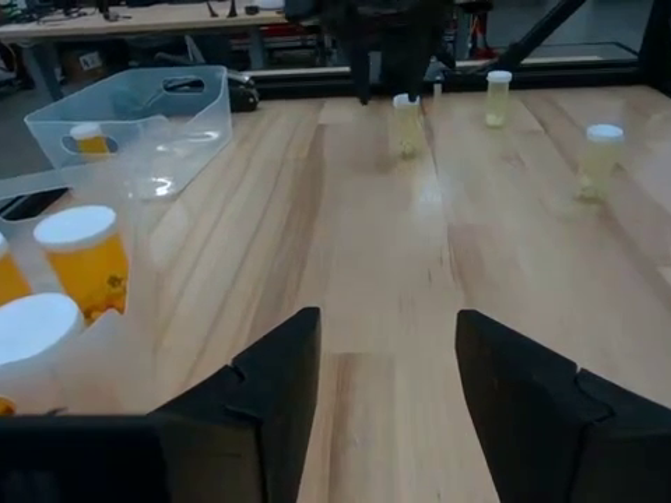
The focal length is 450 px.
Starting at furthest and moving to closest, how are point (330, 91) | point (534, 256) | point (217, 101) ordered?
point (330, 91) → point (217, 101) → point (534, 256)

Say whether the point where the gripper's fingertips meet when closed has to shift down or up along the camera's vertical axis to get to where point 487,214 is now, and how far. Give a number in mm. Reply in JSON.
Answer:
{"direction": "up", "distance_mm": 52}

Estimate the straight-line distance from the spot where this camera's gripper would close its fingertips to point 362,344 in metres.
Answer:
0.17

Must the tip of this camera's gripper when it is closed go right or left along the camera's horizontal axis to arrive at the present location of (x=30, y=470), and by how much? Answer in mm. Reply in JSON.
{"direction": "left", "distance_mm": 38}

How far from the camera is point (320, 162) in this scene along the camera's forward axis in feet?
1.63

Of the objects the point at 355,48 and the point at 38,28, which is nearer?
the point at 355,48

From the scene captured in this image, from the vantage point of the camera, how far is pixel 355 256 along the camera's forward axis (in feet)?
1.16

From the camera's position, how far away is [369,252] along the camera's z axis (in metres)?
0.36

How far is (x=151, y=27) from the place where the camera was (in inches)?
82.76

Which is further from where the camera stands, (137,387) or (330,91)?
(330,91)

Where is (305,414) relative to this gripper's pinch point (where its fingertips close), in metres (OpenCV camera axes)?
(-0.021, 0.011, -0.022)

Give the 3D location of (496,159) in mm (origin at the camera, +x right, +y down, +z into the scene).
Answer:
(171, -97, 471)

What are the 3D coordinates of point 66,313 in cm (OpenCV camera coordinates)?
(-12.6, 2.9, 21.7)

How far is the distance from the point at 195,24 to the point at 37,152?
1.73 meters

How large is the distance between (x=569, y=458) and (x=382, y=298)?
252 mm

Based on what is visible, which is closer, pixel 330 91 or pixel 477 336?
pixel 477 336

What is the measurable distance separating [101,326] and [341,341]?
0.13 meters

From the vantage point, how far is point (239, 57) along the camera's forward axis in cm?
320.8

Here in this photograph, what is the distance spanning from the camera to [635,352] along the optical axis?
0.834ft

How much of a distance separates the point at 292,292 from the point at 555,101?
0.49 metres

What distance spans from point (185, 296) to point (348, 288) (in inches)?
4.62

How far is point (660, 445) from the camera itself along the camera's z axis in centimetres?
4.5

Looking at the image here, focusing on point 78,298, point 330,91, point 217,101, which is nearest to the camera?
point 78,298

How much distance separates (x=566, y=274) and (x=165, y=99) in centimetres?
51.4

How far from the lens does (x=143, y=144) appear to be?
17.11 inches

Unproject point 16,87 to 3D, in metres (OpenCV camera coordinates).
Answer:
(-2.756, -1.418, 4.010)

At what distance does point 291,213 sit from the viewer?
414mm
